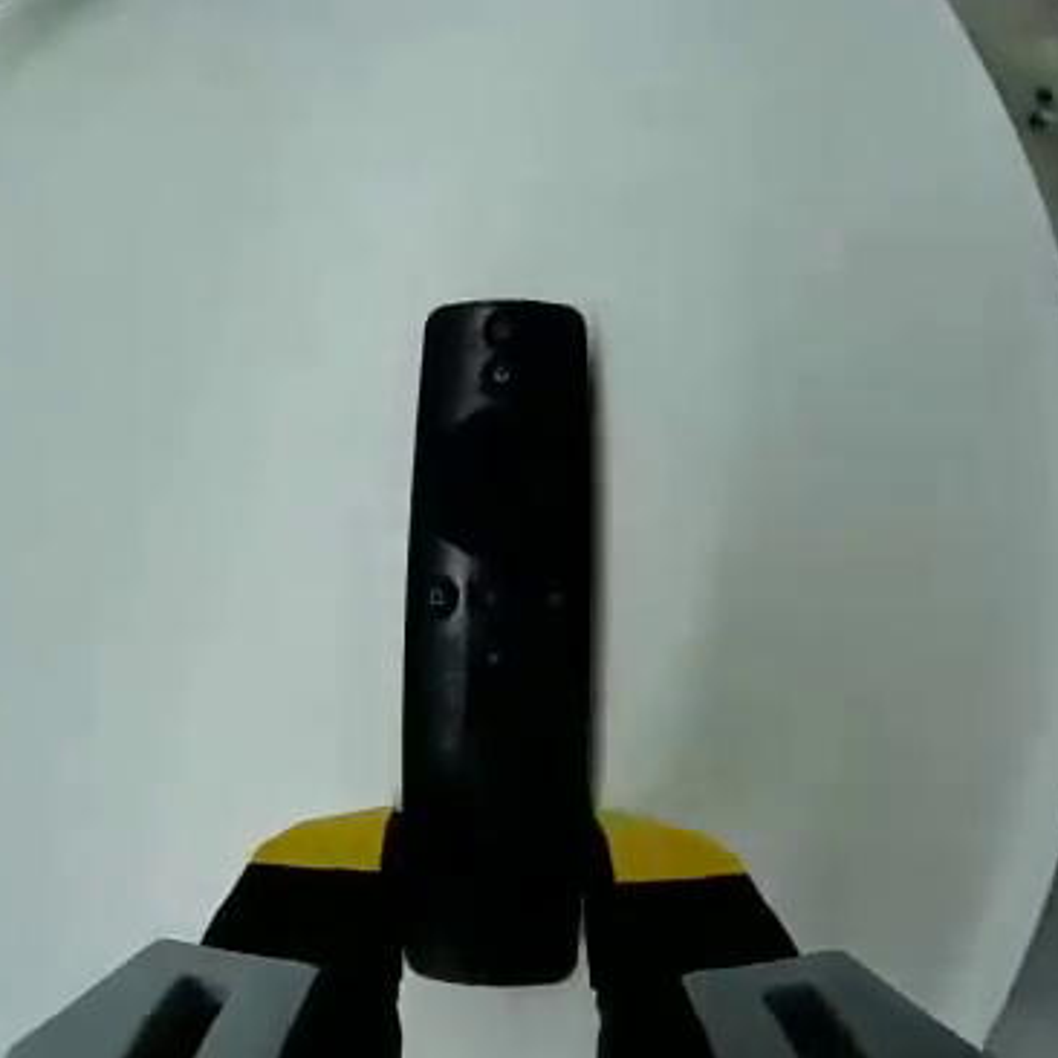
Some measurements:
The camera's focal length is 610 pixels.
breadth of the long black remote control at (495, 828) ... 3.5 cm
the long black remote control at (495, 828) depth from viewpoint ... 10.1 cm
